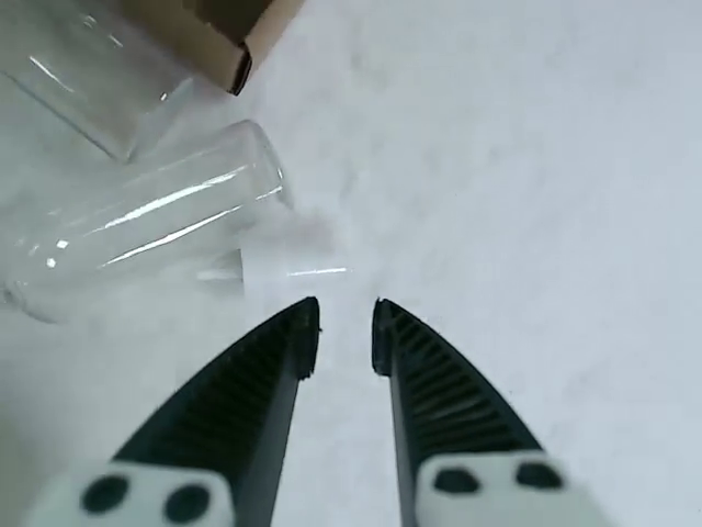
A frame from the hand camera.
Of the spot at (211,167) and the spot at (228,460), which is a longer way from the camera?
The spot at (211,167).
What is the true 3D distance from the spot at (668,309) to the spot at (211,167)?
251 mm.
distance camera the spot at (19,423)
189 mm.
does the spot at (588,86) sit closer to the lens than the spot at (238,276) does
No.
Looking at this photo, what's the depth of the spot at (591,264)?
260 mm.
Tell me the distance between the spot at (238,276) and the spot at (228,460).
134 mm.
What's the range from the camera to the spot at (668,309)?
275 mm.
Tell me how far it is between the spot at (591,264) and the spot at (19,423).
269 mm.
